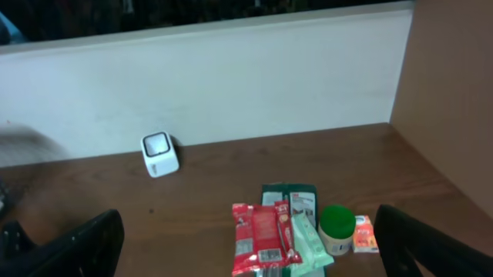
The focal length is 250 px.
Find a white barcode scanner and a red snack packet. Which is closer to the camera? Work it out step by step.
White barcode scanner: pixel (158, 149), depth ≈ 74.6 cm
Red snack packet: pixel (281, 205), depth ≈ 57.0 cm
Comparison: 57.0 < 74.6
Closer: red snack packet
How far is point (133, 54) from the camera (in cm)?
67.9
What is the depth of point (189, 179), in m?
0.733
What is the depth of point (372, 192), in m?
0.630
